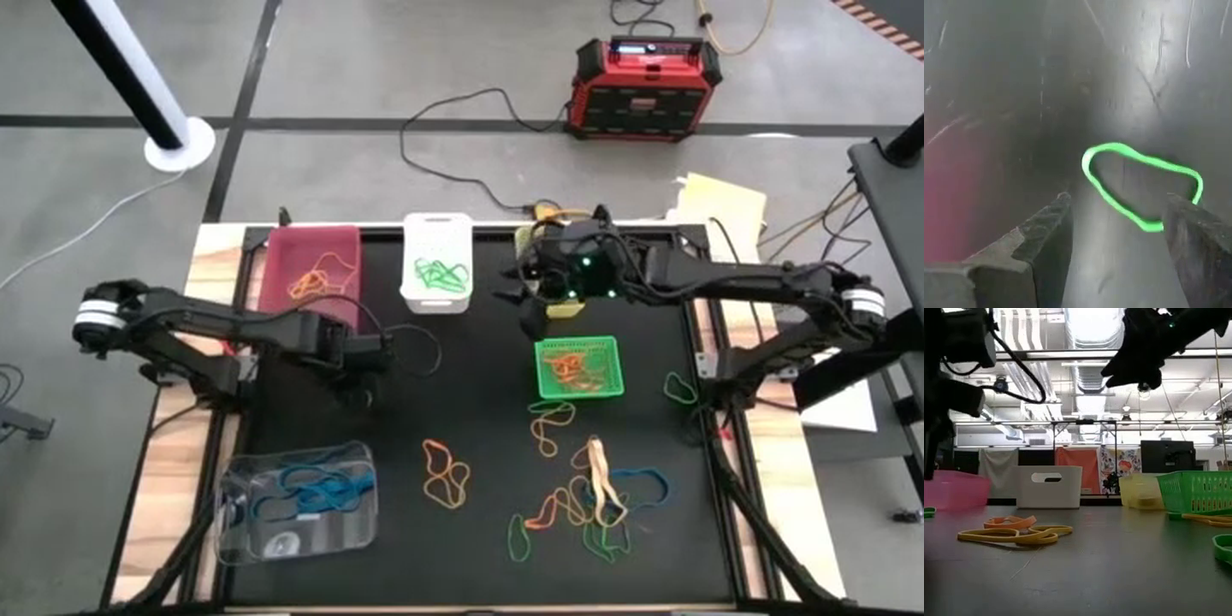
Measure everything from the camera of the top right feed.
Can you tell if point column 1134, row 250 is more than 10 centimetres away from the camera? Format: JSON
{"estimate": true}
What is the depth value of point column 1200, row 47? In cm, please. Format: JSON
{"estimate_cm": 13.9}
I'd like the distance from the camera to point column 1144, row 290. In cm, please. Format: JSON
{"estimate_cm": 17.1}
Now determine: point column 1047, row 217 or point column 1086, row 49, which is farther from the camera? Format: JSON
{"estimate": "point column 1086, row 49"}
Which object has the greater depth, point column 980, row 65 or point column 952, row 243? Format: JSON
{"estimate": "point column 952, row 243"}
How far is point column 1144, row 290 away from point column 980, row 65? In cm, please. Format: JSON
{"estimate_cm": 16.2}
